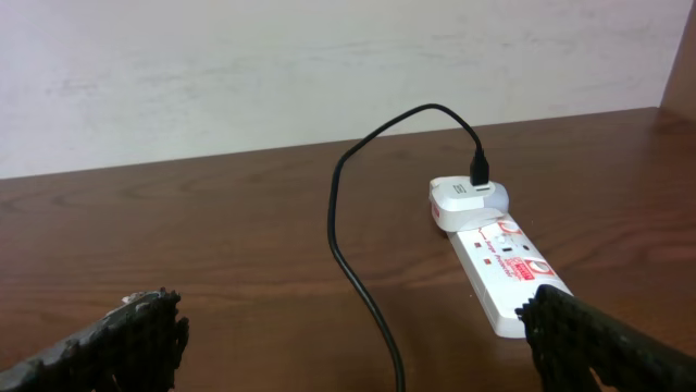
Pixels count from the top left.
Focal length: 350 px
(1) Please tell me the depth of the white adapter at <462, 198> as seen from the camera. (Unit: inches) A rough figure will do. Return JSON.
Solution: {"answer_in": 13}
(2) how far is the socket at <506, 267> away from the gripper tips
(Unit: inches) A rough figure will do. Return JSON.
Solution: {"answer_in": 9}
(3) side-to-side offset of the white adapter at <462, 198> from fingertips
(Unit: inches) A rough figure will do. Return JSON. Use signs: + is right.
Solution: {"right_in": 4}
